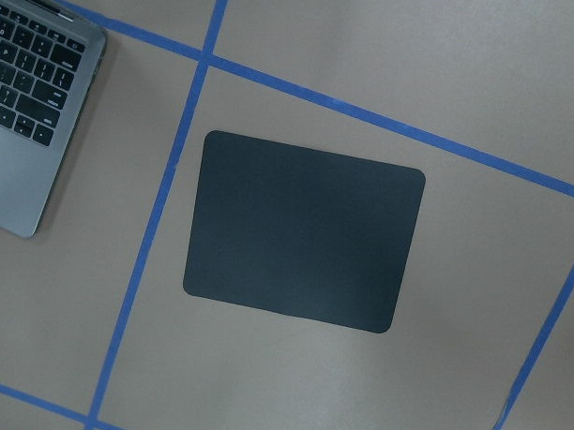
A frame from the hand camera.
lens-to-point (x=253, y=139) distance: 40 centimeters
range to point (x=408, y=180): 40 centimeters
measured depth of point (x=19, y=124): 41 centimeters
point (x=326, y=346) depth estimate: 43 centimeters
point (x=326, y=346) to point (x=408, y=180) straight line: 18 centimeters
